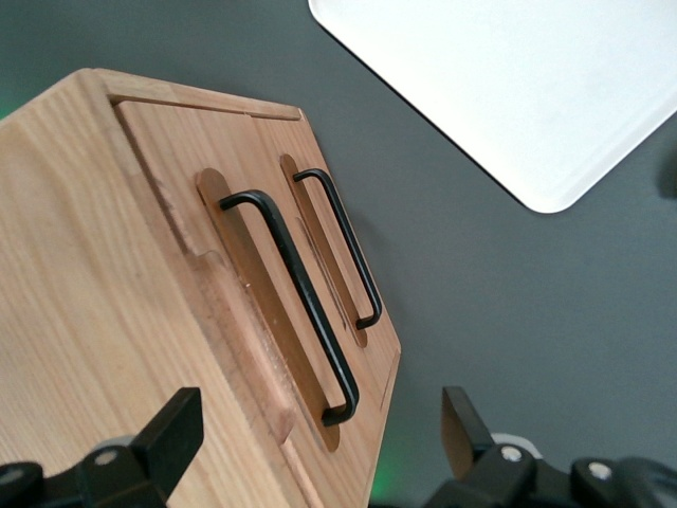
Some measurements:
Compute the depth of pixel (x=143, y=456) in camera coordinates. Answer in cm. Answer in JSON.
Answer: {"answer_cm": 10.6}
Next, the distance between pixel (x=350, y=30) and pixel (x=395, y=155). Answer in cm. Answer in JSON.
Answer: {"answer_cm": 14.8}
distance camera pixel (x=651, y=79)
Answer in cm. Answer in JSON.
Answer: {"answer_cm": 40.1}
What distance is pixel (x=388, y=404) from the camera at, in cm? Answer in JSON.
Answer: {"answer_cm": 43.5}
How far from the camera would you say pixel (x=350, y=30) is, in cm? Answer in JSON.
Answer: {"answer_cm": 45.8}
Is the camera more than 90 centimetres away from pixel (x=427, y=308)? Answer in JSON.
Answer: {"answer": false}
